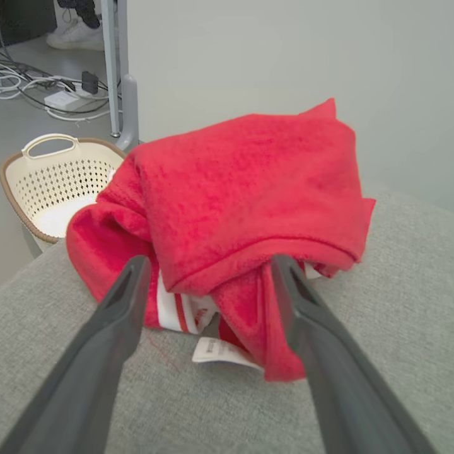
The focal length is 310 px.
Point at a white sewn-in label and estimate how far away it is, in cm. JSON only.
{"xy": [214, 349], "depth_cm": 12.9}
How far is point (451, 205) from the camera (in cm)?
56.6
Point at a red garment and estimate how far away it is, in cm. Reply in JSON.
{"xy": [227, 194], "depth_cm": 13.8}
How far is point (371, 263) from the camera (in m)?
0.216
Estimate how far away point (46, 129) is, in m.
1.006
